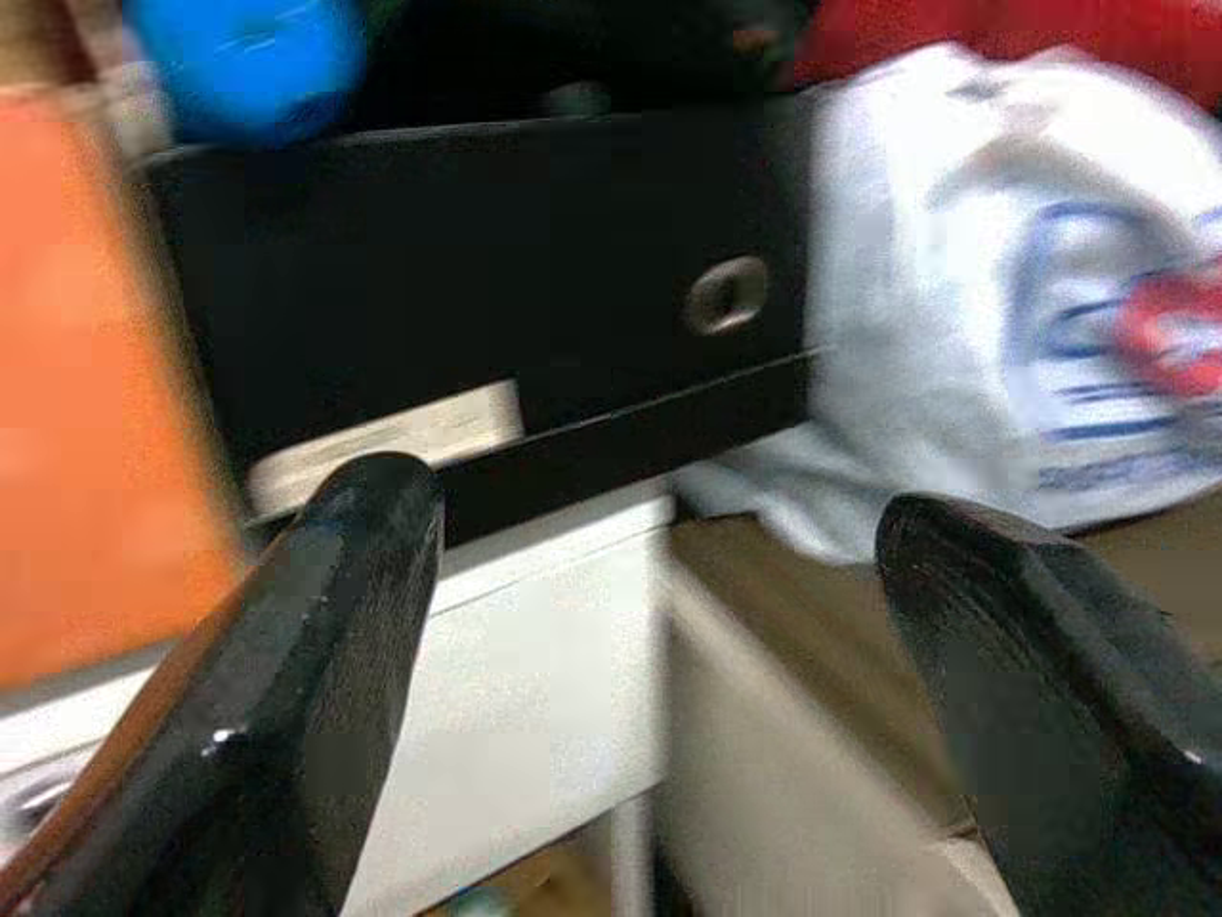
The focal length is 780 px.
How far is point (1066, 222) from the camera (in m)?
0.33
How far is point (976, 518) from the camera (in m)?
0.08
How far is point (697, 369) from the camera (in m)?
0.32
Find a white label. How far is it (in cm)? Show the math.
Position in the image: (478, 421)
Opposite edges: (251, 491), (518, 409)
Size in the image = √((518 − 251)² + (491 − 409)²) = 279 px
Real size ≈ 9.3 cm
Depth = focal length × real size / size in the image = 780 × 9.3 / 279 = 26.0 cm
